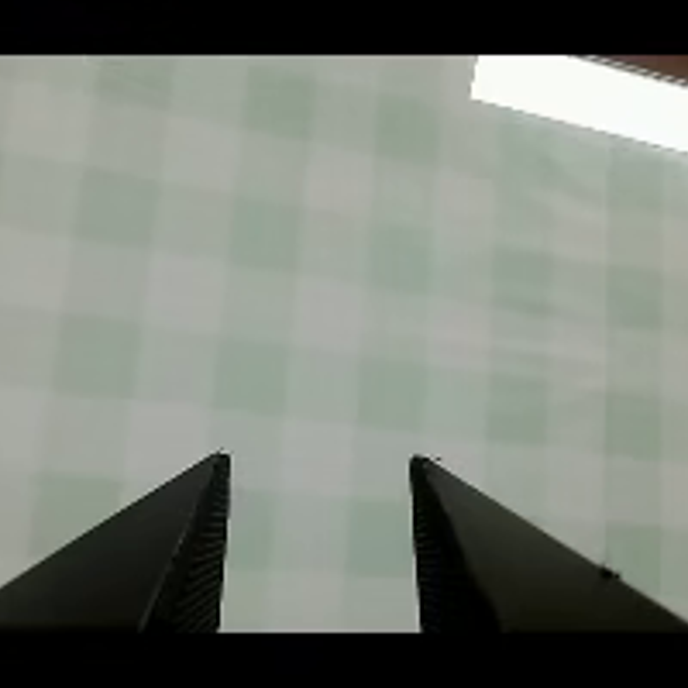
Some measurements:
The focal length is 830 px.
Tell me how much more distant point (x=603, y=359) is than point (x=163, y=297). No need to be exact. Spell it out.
seven centimetres

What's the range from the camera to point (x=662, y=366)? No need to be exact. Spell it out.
fifty-one centimetres

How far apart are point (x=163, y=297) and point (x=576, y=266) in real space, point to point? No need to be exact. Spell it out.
twenty-five centimetres

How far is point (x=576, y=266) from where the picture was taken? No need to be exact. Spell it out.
fifty centimetres

